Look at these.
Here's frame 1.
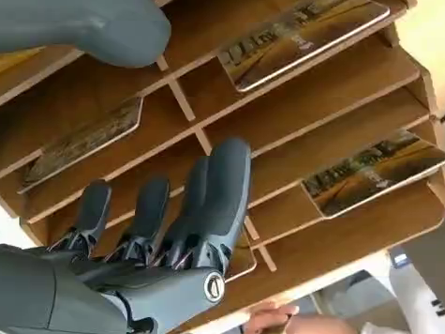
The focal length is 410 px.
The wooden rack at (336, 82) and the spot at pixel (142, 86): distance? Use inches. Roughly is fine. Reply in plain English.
Around 4 inches.

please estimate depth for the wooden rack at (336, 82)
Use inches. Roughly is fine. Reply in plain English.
Somewhere near 8 inches.

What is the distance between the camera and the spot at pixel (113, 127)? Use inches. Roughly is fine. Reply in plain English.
Depth: 6 inches.

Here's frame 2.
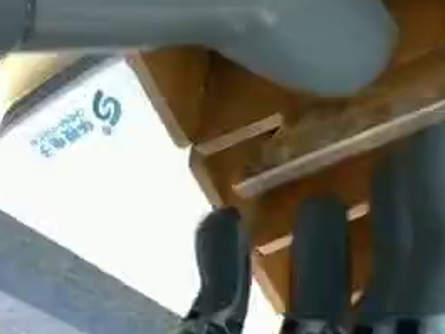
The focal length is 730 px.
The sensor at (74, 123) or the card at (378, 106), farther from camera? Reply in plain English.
The sensor is the more distant one.

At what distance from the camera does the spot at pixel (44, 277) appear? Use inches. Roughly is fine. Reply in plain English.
Somewhere near 59 inches.

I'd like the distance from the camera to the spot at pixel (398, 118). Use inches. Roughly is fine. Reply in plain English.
5 inches, roughly.

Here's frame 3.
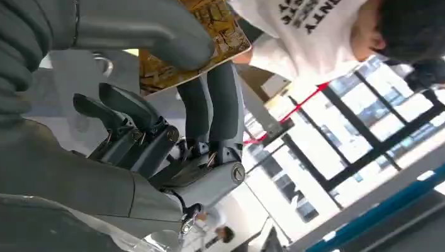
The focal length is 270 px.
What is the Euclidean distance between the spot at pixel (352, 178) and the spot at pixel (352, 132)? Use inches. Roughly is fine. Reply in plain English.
Estimated: 23 inches.

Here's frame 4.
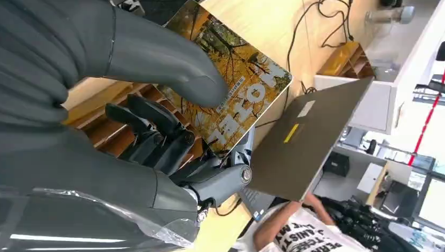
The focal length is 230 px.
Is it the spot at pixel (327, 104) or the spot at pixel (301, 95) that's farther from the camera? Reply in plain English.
The spot at pixel (301, 95) is deeper.

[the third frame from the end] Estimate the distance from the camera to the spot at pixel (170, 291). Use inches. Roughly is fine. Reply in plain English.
It's about 13 inches away.

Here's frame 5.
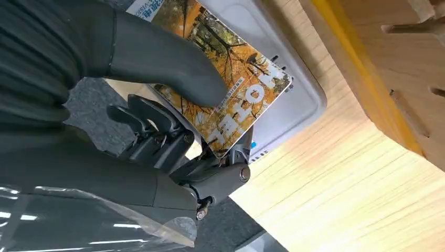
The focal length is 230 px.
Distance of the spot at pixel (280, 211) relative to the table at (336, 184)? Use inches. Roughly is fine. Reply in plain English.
I'd say 2 inches.

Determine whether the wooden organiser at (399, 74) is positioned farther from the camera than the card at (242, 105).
No.

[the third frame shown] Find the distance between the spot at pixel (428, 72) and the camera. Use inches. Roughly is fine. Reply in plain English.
Somewhere near 55 inches.

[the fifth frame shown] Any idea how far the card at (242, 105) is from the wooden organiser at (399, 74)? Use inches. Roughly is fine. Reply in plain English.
Close to 3 inches.

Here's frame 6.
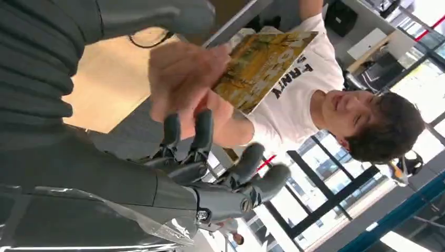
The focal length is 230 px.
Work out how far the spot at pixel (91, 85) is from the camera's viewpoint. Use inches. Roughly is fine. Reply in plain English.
Looks like 18 inches.

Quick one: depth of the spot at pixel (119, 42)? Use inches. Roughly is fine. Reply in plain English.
I'd say 16 inches.

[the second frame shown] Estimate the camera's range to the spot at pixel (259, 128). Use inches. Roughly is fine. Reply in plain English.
It's 6 inches away.

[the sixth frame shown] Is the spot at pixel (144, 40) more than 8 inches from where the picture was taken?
Yes.

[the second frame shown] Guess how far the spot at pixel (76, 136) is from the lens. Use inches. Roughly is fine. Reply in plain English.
Maybe 10 inches.

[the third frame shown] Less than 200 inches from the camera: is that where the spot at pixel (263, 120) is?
Yes.

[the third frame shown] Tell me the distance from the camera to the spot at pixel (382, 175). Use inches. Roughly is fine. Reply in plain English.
Depth: 135 inches.

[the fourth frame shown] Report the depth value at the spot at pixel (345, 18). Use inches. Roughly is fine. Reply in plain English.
Around 29 inches.

